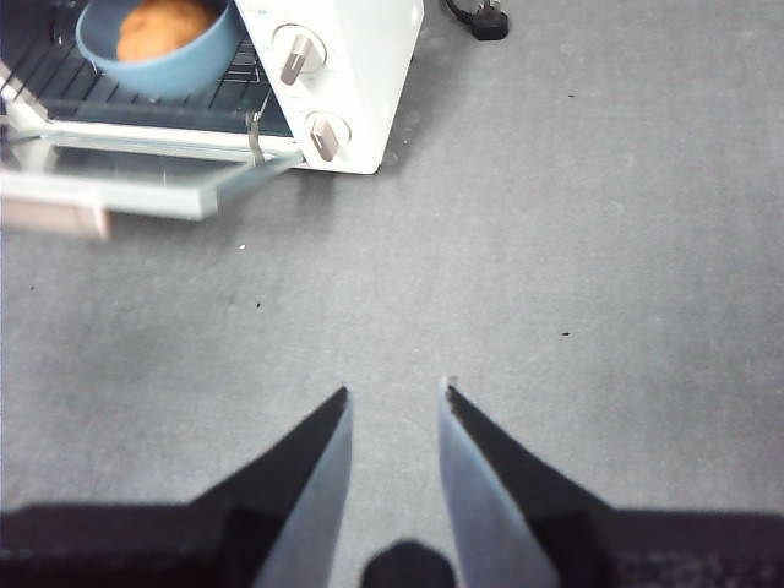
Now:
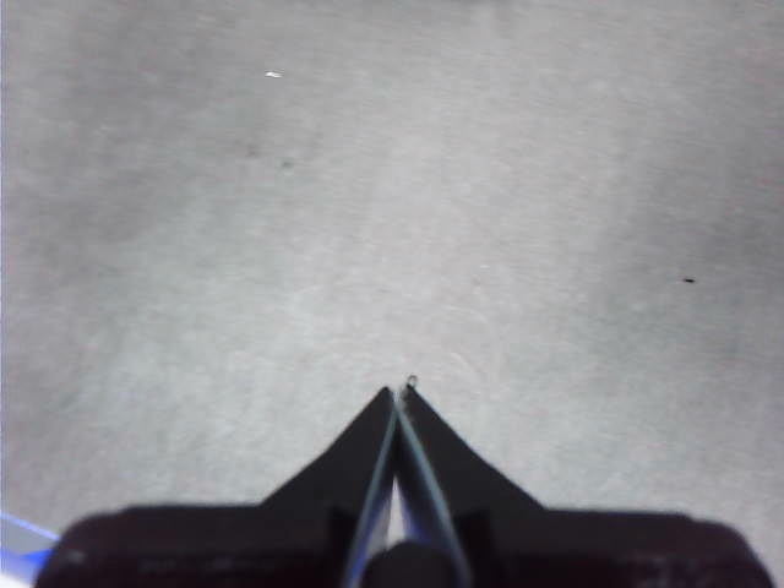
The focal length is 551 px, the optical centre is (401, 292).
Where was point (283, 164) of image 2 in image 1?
[256, 305]
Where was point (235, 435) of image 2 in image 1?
hidden
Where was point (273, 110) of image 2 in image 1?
[245, 270]
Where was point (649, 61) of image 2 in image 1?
[503, 198]
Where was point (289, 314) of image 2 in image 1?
[270, 414]
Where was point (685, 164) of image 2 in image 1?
[542, 257]
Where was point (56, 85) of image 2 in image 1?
[77, 279]
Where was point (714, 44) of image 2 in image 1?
[543, 181]
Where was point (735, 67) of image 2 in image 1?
[561, 192]
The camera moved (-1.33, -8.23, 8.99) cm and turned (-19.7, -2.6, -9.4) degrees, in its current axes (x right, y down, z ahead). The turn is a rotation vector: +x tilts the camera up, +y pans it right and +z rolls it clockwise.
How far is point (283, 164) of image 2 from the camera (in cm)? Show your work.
Match in image 1: (256, 305)
Lens distortion: small
With the camera's turn undone = (256, 305) rotated by (19.7, 2.6, 9.4) degrees = (291, 87)
Disparity in y = 87 − 164 = -77 px
Pixels from centre = 87 − 292 = -205 px
Depth = (focal length × move down − pixels from centre × move ahead) / disparity = (551 × (-8.23) − (-205) × 8.99) / (-77) = (-4534.73 − (-1842.95)) / (-77) = -2691.78 / (-77) = 35.0 cm
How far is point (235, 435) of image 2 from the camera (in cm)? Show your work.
Match in image 1: hidden, so can't triangulate
Depth by eye ≈ 32.4 cm
